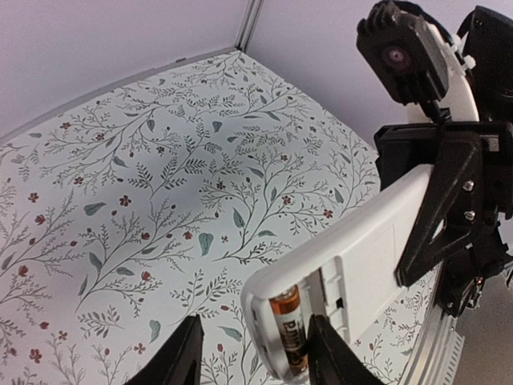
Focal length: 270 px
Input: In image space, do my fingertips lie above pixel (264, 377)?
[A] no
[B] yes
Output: B
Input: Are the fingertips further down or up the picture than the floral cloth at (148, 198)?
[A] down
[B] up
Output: A
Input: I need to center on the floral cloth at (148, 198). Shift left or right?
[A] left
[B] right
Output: A
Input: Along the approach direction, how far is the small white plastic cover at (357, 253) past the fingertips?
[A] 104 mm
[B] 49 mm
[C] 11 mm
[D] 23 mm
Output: C
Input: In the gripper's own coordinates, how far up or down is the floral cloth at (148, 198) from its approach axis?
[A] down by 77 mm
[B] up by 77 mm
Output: A
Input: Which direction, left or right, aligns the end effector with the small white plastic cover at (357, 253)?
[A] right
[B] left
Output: A
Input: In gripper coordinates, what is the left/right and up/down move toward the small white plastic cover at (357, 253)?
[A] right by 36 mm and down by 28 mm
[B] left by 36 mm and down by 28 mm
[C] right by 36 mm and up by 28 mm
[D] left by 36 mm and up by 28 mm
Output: C
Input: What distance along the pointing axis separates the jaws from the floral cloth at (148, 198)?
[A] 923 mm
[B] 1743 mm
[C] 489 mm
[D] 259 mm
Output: D
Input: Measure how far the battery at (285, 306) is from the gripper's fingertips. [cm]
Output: 2.6 cm
